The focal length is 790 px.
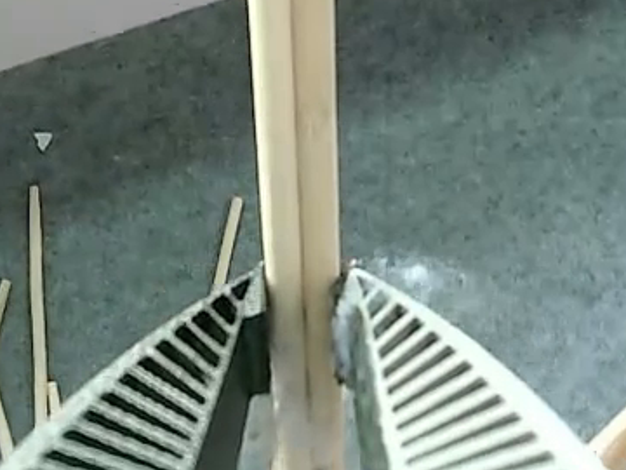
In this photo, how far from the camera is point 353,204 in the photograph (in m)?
0.400

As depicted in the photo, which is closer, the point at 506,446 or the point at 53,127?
the point at 506,446

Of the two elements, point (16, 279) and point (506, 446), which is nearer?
point (506, 446)

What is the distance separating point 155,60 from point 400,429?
1.203 ft

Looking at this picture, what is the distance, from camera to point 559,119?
43.8 cm

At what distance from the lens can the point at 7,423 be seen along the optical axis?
13.55 inches

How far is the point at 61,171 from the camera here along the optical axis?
0.394m

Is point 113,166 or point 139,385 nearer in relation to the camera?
point 139,385

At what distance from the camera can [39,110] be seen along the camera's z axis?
0.407 meters

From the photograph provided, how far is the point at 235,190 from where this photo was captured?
400mm

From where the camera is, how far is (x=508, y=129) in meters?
0.431

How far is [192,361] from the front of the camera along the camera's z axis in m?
0.110

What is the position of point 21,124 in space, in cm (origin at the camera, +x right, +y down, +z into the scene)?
(-15.0, -5.7, 40.4)

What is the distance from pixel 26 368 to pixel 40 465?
285 millimetres

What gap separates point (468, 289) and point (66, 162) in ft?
0.687

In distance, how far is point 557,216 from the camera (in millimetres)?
412

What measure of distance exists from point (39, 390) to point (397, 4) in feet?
0.933

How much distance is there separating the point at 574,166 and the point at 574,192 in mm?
16

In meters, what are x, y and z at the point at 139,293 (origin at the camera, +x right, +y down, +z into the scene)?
(-0.081, 0.027, 0.372)

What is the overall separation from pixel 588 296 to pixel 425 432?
1.068ft

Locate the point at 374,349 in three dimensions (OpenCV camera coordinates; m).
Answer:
(0.008, 0.015, 0.109)
